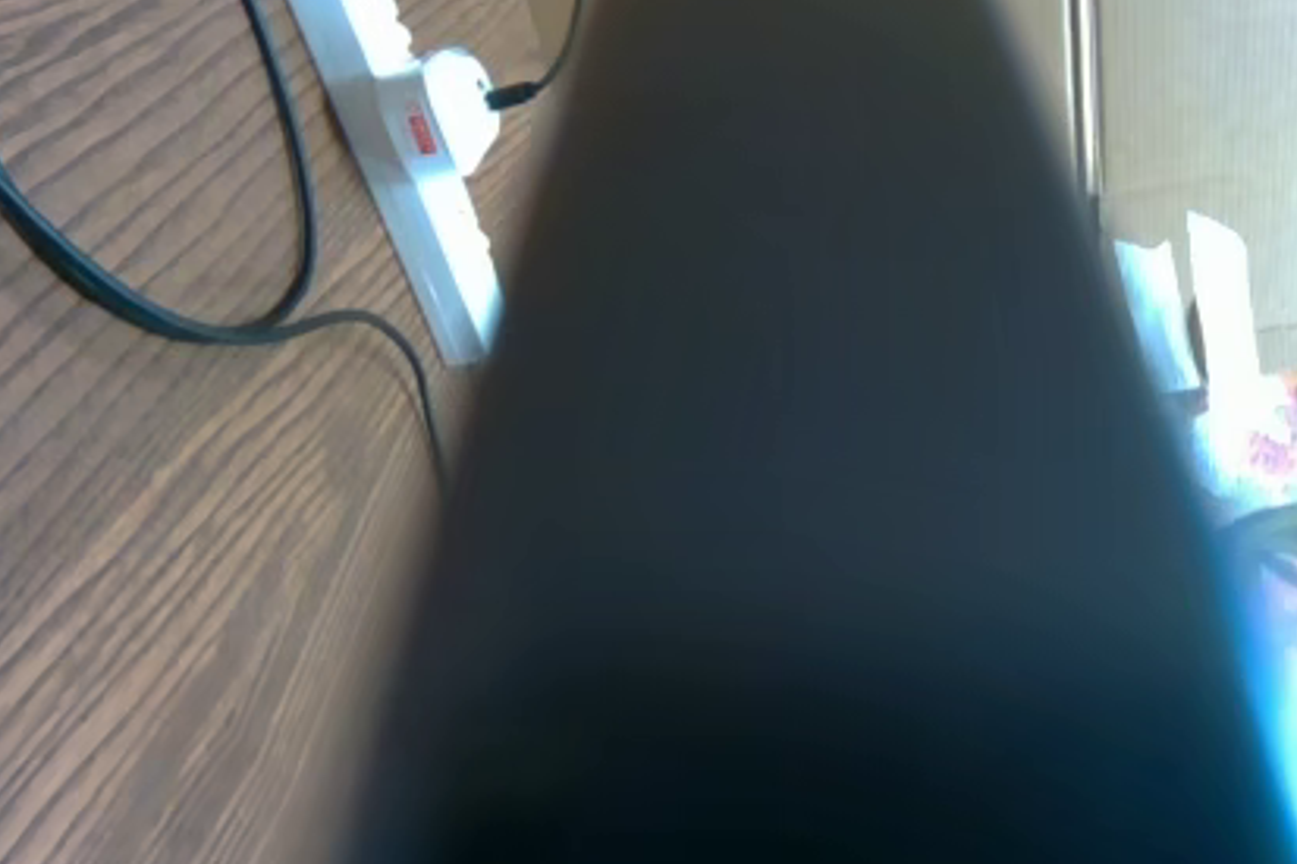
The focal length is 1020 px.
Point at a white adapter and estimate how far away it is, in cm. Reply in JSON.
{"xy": [409, 102], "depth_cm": 44.1}
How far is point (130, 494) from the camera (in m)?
0.29
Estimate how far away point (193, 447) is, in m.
0.32
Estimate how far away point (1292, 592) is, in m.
1.20
